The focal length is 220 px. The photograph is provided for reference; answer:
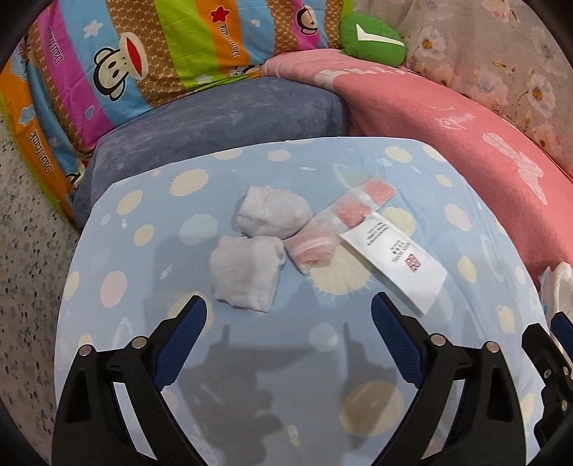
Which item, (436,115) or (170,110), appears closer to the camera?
(436,115)

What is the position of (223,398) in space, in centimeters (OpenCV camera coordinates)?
(-5.0, 13.0, 13.2)

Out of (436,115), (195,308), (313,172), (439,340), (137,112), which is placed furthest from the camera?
(137,112)

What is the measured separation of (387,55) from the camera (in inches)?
28.34

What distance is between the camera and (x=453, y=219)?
0.232 metres

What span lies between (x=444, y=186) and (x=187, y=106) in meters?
0.699

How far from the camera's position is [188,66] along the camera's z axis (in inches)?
20.60

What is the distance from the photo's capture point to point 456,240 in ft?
0.694

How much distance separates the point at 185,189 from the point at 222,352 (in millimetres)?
221

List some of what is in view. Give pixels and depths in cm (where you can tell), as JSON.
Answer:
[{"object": "striped monkey-print cover", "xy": [125, 65]}, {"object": "grey-blue cushion", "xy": [215, 125], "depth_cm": 42.7}, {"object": "pink-and-clear plastic wrapper", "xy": [344, 219]}, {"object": "blue dotted tabletop", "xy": [287, 358], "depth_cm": 15.2}, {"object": "white paper sachet", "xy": [398, 265], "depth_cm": 17.9}]

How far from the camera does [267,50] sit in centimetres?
65.5

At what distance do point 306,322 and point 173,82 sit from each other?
0.789 m

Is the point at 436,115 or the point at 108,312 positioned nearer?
the point at 108,312

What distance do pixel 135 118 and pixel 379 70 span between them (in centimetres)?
87.0

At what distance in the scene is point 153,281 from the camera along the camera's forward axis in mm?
197

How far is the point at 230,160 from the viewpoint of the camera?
0.315 metres

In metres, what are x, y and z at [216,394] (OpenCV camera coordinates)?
(-0.056, 0.128, 0.134)

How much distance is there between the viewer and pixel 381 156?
1.034 feet
